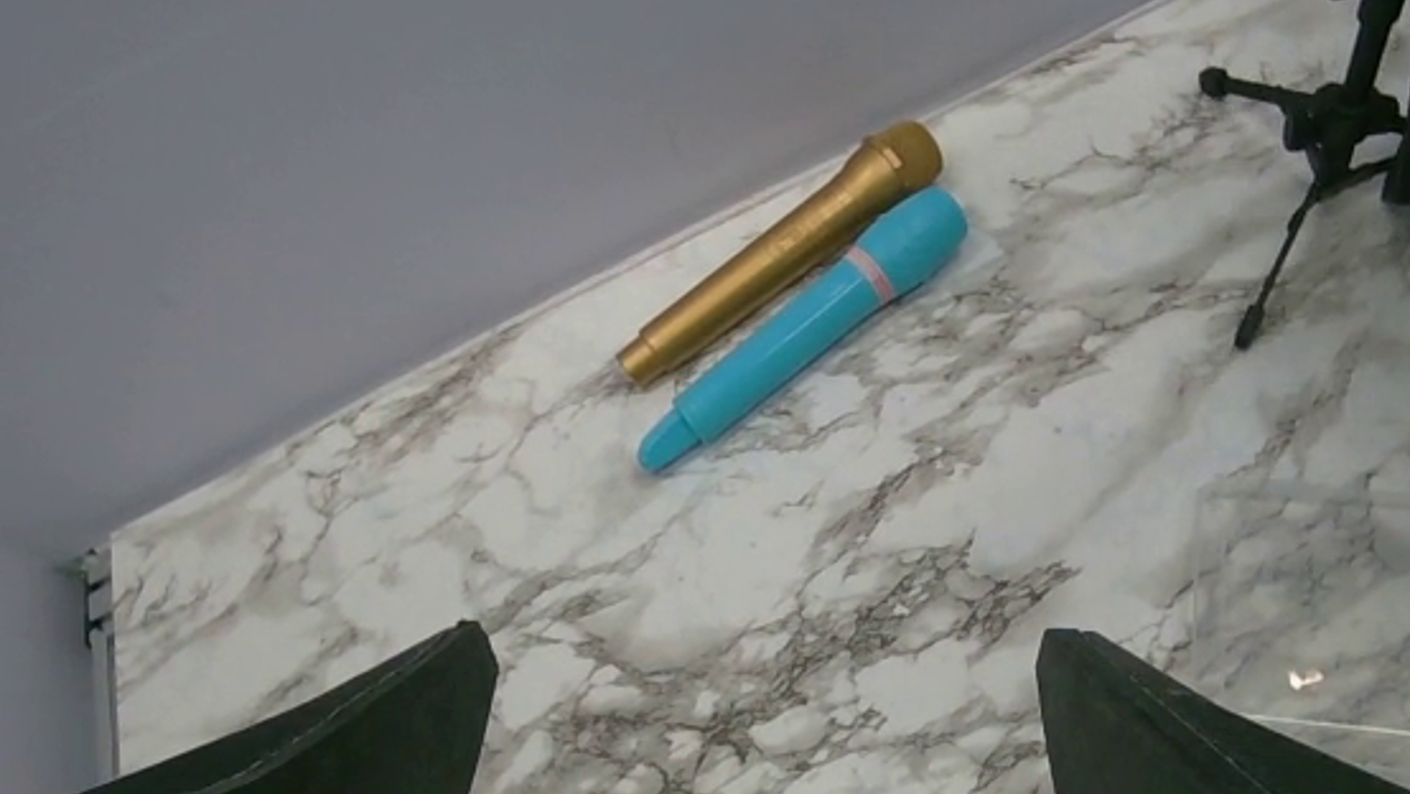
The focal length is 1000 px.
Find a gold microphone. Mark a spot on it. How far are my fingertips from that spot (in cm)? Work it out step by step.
Where the fingertips would meet: at (770, 657), depth ≈ 14.9 cm
Gold microphone: at (785, 248), depth ≈ 59.7 cm
Ahead = object depth − fingertip depth = 59.7 − 14.9 = 44.8 cm
Right of the fingertips ≈ -1.1 cm
Down from the fingertips ≈ -18.8 cm
Distance = √(ahead² + right² + down²) = √(44.8² + (-1.1)² + (-18.8)²) = 48.6 cm
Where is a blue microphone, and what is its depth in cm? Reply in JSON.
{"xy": [800, 324], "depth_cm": 57.2}
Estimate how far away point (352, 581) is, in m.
0.61
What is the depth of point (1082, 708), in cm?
12.8
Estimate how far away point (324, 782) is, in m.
0.10
